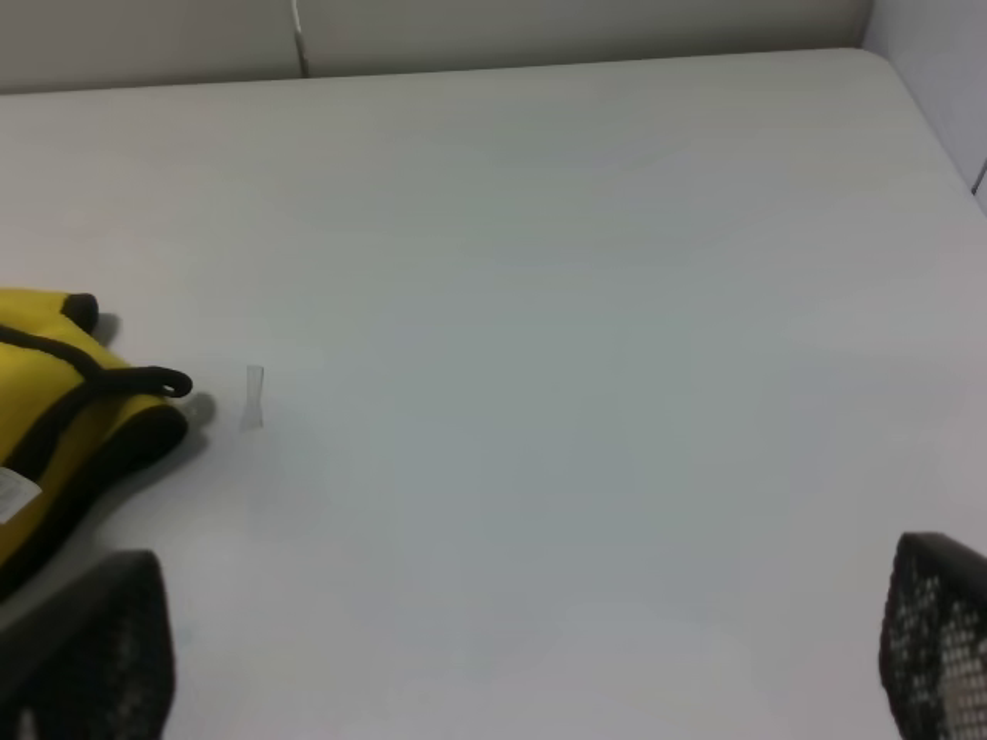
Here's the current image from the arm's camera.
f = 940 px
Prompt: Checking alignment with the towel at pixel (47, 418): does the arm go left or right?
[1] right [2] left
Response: [2]

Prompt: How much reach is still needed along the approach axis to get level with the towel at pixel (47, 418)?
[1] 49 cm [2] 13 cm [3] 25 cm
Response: [3]

